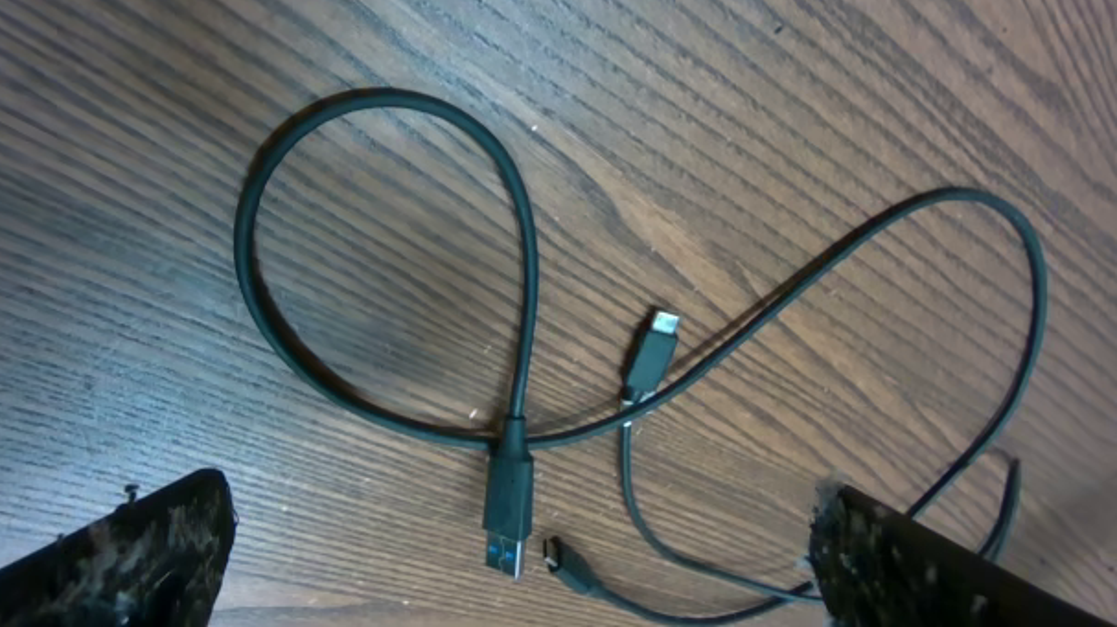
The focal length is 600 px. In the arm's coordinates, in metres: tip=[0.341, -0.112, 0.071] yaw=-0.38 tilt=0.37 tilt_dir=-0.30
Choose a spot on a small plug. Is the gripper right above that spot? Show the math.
Small plug: at (510, 464)
Where the gripper would land: (419, 304)
Error right in the image ~ 0.024 m
Error up in the image ~ -0.057 m
Image right, in the arm's axes = (cos(yaw), sin(yaw)) = (cos(-0.38), sin(-0.38)) = (0.929, -0.371)
Image up, in the arm's axes = (-sin(yaw), cos(yaw)) = (0.371, 0.929)
Move = error right * image right + error up * image up = 0.024 * (0.929, -0.371) + (-0.057) * (0.371, 0.929) = (0.001, -0.062) m
Target = tip + move = (0.341, -0.112) + (0.001, -0.062) = (0.342, -0.174) m
Length of the move = sqrt(0.001**2 + (-0.062)**2) = 0.062 m
Lined up (within 0.02 m)? 0.062 >= 0.02, so no
